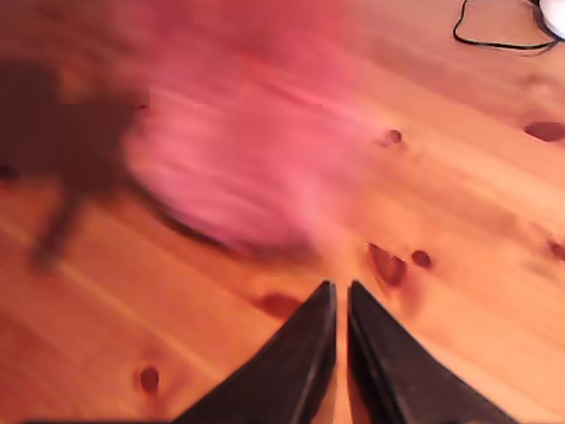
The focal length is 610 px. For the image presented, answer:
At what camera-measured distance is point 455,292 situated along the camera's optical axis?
43.0cm

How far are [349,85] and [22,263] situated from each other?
31.4 cm

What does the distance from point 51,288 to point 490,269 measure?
0.306 metres

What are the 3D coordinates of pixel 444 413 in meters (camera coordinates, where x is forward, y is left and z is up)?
(0.081, -0.021, -0.026)

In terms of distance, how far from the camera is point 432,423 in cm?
7.9

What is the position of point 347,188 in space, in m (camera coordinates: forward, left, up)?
(0.490, -0.052, 0.019)

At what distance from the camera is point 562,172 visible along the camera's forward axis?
50.3 cm

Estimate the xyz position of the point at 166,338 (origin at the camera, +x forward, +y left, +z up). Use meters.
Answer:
(0.408, 0.074, -0.080)

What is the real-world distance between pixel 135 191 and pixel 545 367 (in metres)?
0.320

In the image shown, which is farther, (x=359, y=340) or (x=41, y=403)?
(x=41, y=403)

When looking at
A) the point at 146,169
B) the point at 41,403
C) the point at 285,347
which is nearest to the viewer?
the point at 285,347

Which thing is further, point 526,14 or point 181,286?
point 526,14

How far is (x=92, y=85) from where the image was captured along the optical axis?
56.7 centimetres

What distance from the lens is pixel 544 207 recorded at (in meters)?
0.479

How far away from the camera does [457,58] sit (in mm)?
600

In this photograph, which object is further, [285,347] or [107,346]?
[107,346]

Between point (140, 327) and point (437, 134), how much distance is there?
0.294 meters

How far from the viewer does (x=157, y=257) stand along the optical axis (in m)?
0.448

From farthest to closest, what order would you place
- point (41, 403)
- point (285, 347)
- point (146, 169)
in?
point (146, 169) > point (41, 403) > point (285, 347)

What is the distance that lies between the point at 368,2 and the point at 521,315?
1.300 ft

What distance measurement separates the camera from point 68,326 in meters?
0.414

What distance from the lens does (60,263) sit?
0.444 meters
